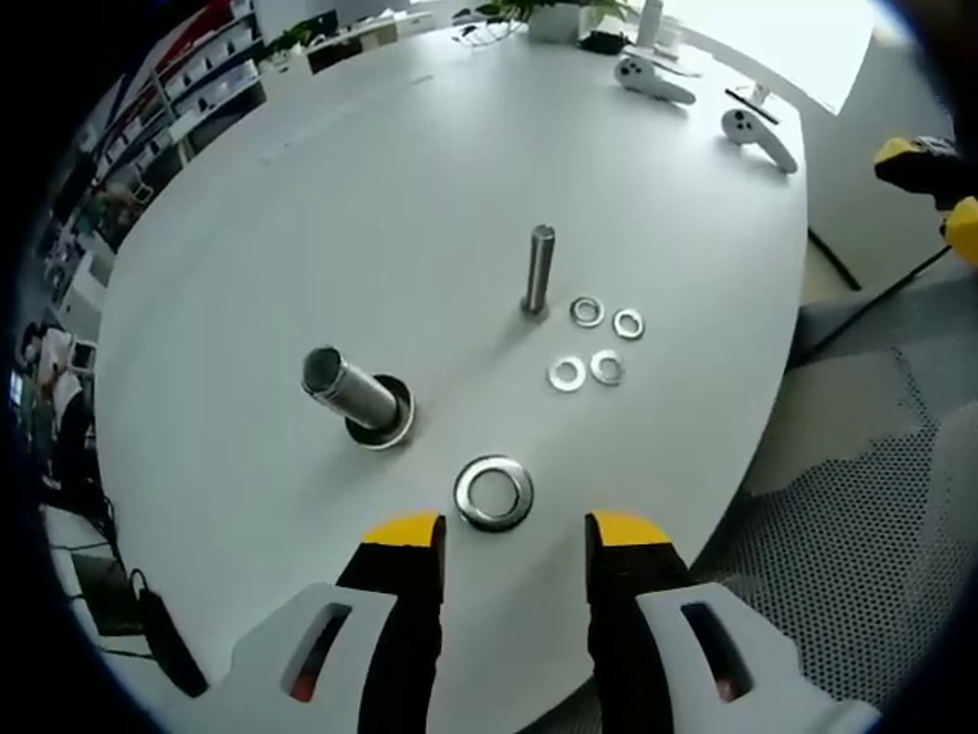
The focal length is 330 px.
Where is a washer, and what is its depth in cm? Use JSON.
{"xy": [491, 523], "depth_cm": 13.8}
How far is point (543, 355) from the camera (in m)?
0.169
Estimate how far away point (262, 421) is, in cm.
15.5
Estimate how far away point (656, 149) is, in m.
0.254
